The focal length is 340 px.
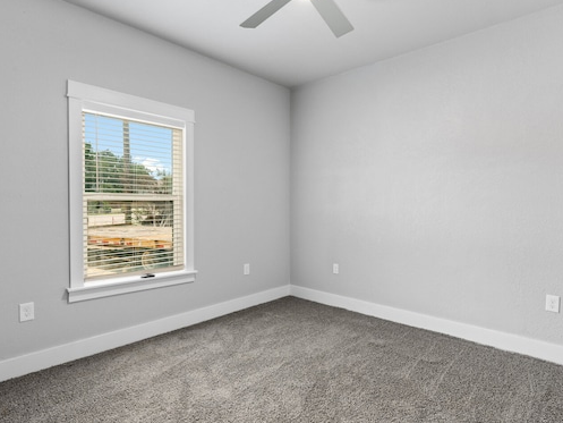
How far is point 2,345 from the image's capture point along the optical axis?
7.59 ft

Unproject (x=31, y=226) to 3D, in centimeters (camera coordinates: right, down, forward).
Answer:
(-173, 10, 242)

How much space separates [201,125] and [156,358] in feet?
6.95

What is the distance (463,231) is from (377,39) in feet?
6.11

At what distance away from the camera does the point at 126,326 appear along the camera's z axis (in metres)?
2.91

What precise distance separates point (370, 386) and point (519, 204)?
5.97 ft

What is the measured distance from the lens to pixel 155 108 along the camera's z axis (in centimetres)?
303

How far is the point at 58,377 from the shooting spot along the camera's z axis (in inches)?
92.4

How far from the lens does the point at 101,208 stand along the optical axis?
2.81 meters

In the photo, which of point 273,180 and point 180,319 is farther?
point 273,180

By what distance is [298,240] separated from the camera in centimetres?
430

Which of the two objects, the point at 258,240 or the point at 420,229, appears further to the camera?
the point at 258,240

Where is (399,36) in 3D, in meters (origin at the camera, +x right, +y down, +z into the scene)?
(1.03, -1.52, 2.92)

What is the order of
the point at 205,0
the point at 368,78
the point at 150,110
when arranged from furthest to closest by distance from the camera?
the point at 368,78 > the point at 150,110 > the point at 205,0

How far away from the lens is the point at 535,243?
101 inches

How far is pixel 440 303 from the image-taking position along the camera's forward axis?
10.2 ft

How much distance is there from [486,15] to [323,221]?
2.45 metres

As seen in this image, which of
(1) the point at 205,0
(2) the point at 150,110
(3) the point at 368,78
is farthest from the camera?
(3) the point at 368,78

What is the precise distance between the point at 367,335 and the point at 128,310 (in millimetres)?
2081

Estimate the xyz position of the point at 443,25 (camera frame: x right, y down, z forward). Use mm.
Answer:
(1328, -1522, 2725)

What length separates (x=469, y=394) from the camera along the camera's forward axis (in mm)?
2079

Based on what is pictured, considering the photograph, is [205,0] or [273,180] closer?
[205,0]

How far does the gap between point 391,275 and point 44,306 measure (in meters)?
2.96
